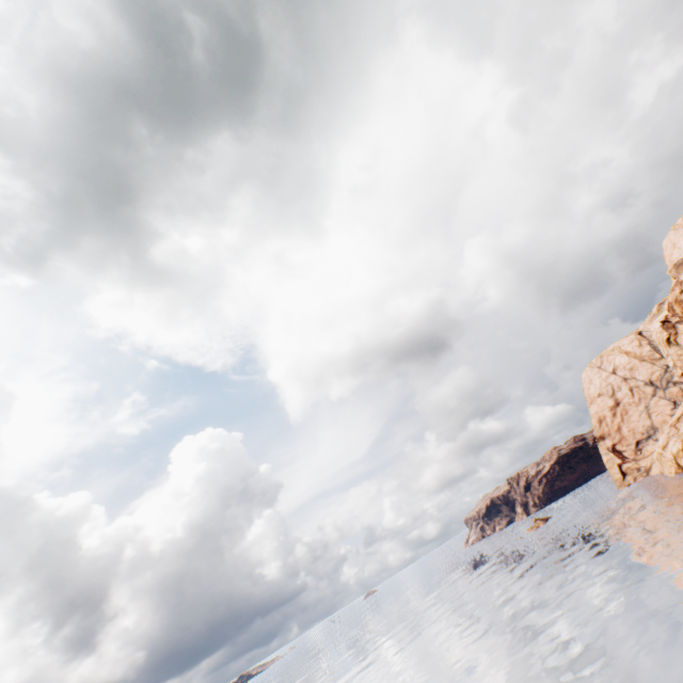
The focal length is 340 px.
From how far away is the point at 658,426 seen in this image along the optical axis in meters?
79.7

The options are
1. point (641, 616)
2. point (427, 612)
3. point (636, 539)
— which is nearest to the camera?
point (641, 616)

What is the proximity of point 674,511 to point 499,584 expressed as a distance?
32.7 m

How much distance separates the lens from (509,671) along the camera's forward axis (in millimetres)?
31000

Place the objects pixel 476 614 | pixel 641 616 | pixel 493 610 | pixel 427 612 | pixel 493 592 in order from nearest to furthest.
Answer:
pixel 641 616 < pixel 493 610 < pixel 476 614 < pixel 493 592 < pixel 427 612

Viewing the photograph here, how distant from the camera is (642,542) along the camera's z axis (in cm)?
4084

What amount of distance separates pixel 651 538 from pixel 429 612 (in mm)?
55897

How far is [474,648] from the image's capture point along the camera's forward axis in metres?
41.2

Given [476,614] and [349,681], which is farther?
[349,681]

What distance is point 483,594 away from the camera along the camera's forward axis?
62.8 meters

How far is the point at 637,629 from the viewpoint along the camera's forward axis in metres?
25.6

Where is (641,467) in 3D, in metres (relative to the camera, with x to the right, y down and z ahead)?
(67.74, 28.51, 77.00)

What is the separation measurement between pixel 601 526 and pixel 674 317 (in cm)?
4555

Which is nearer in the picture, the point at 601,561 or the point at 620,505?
the point at 601,561

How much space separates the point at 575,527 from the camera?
69500 millimetres

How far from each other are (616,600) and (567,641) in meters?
6.28

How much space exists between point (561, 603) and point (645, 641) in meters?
17.2

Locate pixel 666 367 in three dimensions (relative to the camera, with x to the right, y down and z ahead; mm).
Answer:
(75352, 6063, 79188)

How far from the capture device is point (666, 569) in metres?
31.5

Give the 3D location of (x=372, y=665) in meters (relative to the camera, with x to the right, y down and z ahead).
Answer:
(5.79, 59.54, 62.78)

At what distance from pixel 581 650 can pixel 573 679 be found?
12.6 ft

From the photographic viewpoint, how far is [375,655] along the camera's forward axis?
6912 centimetres
